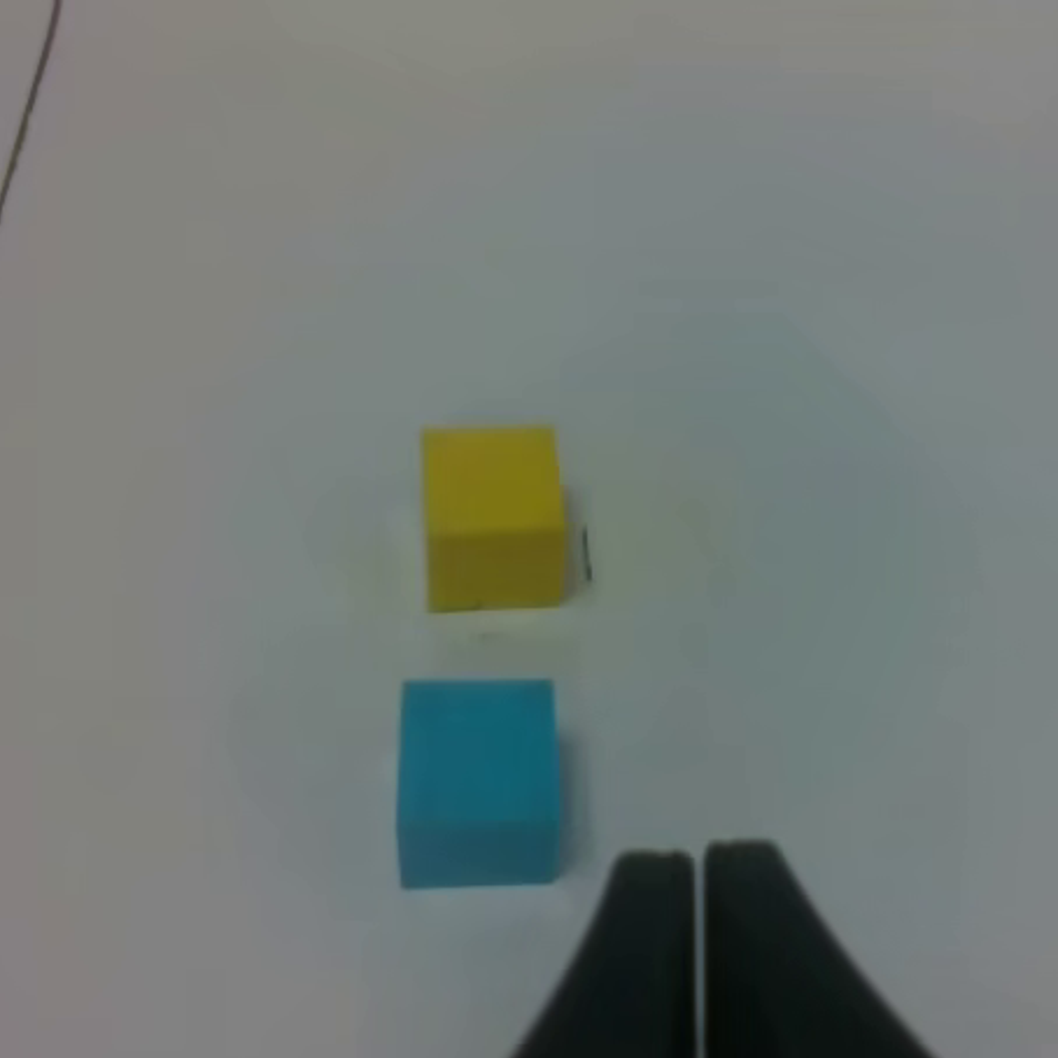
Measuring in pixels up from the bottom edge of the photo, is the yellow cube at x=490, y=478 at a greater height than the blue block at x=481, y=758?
yes
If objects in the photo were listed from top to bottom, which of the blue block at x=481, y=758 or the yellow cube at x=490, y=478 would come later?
the blue block
